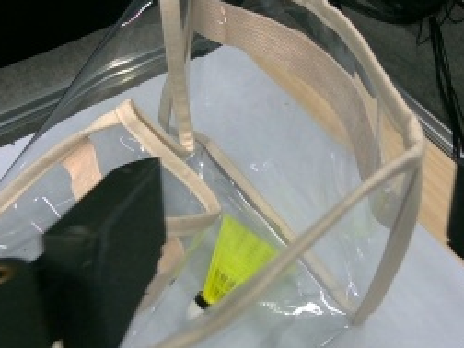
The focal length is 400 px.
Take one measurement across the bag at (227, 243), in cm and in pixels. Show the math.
Physical span ≈ 25.0 cm
Edges: (56, 110), (341, 331)
Span in pixels = √((341 − 56)² + (331 − 110)²) = 361 px
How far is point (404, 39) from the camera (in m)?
1.430
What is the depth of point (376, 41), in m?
1.418
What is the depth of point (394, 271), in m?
0.210
